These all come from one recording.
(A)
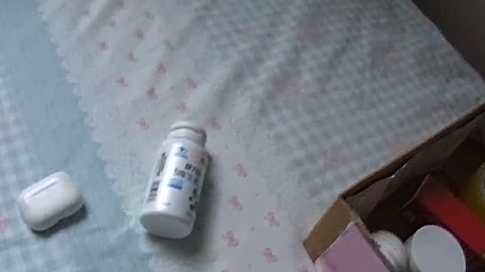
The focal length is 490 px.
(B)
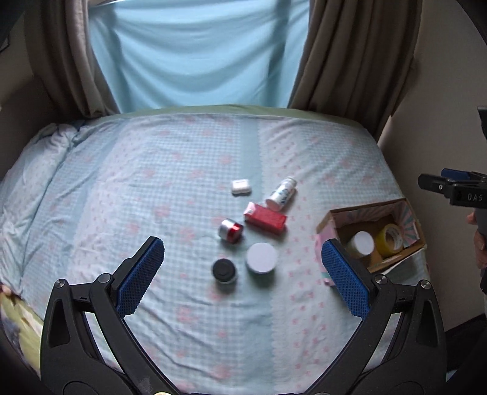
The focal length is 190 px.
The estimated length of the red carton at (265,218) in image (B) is 0.109 m.
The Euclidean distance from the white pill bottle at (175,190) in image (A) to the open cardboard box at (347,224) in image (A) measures 0.150 m.
